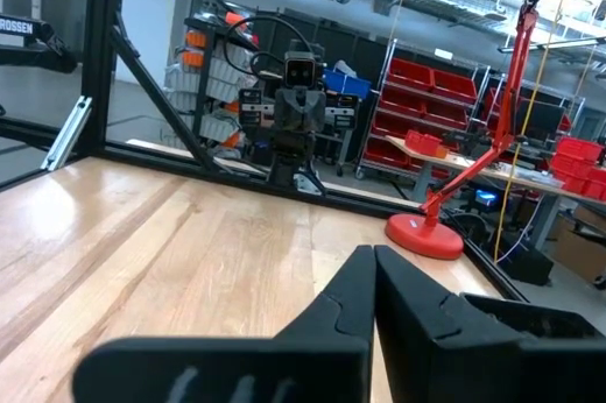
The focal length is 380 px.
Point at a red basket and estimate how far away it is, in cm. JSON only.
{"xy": [409, 75], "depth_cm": 449.3}
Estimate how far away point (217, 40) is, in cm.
273.2
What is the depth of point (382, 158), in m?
4.713
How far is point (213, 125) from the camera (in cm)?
304.1
